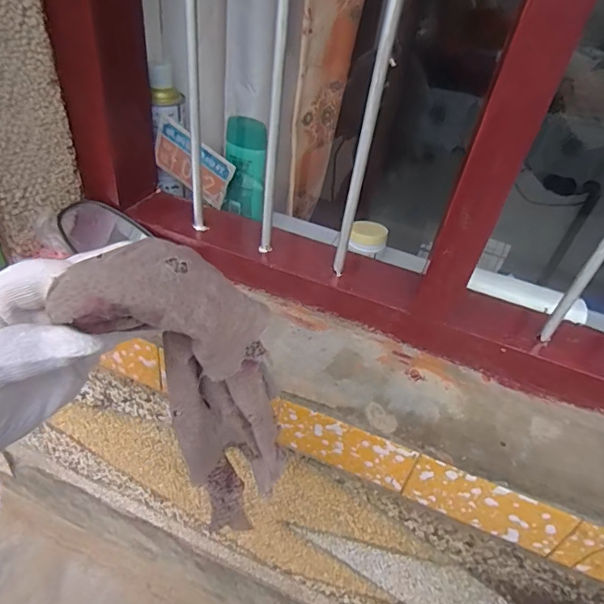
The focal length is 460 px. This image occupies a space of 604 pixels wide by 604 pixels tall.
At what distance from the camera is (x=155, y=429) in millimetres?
757

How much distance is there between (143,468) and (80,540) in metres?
0.663

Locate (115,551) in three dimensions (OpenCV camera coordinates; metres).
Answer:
(-0.521, 0.697, 1.272)

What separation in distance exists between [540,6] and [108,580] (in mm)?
1511

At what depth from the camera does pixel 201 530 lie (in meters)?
0.947

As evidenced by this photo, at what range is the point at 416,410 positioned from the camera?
0.486 metres

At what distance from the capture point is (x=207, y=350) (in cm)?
26.5

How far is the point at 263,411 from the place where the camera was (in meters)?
0.341

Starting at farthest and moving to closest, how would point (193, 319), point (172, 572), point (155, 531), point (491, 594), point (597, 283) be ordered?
point (172, 572)
point (155, 531)
point (597, 283)
point (491, 594)
point (193, 319)

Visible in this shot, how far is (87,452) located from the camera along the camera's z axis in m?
0.944

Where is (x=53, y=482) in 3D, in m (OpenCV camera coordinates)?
(-0.636, 0.462, 1.165)

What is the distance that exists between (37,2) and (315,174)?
0.466 meters

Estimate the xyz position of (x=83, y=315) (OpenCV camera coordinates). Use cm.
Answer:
(-10.9, 0.7, 22.7)

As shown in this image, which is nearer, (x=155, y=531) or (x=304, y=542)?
(x=304, y=542)

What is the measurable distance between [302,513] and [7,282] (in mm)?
620

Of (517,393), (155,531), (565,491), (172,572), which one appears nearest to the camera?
(565,491)

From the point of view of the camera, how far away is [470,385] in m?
0.518

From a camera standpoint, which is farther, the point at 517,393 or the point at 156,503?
the point at 156,503

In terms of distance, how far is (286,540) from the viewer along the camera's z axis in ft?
2.678

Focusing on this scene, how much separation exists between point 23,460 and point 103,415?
1.777 feet

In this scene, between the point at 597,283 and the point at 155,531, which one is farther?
the point at 155,531

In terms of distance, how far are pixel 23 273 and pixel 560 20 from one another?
394 mm

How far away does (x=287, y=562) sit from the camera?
0.869m
